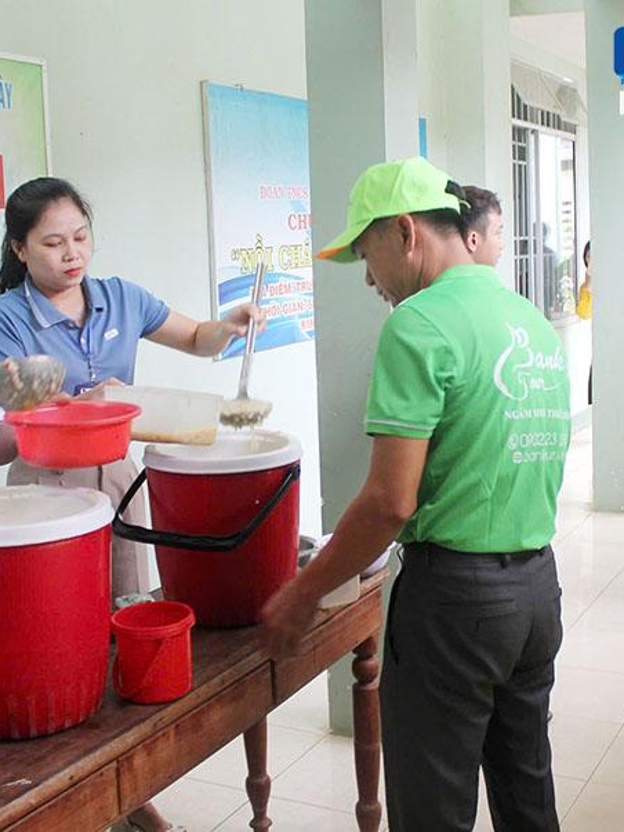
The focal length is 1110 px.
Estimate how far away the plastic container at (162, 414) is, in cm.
185.7
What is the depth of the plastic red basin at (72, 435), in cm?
164.3
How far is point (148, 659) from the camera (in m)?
1.59
